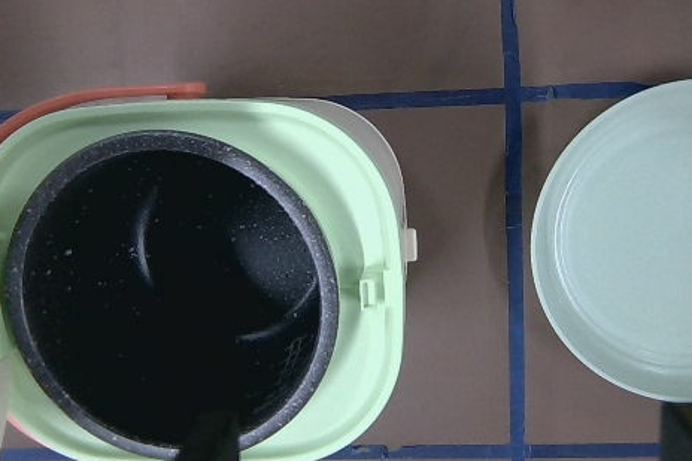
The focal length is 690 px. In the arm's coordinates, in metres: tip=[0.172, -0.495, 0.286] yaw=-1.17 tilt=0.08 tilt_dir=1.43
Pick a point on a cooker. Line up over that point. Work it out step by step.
Cooker: pixel (197, 290)
Going straight down, the gripper lands at: (443, 225)
Error right in the image ~ -0.138 m
Error up in the image ~ -0.022 m
Image right, in the arm's axes = (cos(yaw), sin(yaw)) = (cos(-1.17), sin(-1.17)) = (0.390, -0.921)
Image up, in the arm's axes = (-sin(yaw), cos(yaw)) = (0.921, 0.390)
Move = error right * image right + error up * image up = -0.138 * (0.390, -0.921) + (-0.022) * (0.921, 0.390) = (-0.074, 0.119) m
Target = tip + move = (0.172, -0.495) + (-0.074, 0.119) = (0.098, -0.376) m
Distance to move = sqrt((-0.074)**2 + 0.119**2) = 0.140 m
Lined up before the move (within 0.02 m)? 0.140 >= 0.02, so no
